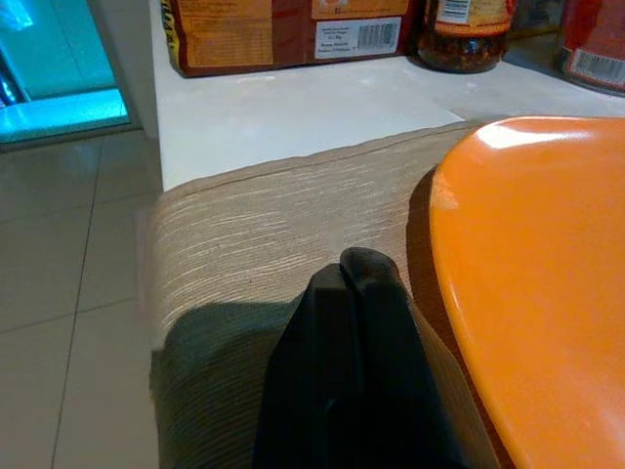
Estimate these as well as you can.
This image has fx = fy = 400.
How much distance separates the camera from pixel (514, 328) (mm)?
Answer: Roughly 116 millimetres from the viewpoint.
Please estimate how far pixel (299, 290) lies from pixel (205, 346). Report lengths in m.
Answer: My estimate is 0.032 metres.
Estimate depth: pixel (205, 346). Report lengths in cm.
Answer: The camera is 11.1 centimetres from pixel (205, 346).
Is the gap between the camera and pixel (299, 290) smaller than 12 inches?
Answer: Yep
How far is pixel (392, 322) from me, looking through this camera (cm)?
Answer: The camera is 7.0 centimetres from pixel (392, 322).
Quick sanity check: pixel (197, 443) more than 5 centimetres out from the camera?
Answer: Yep
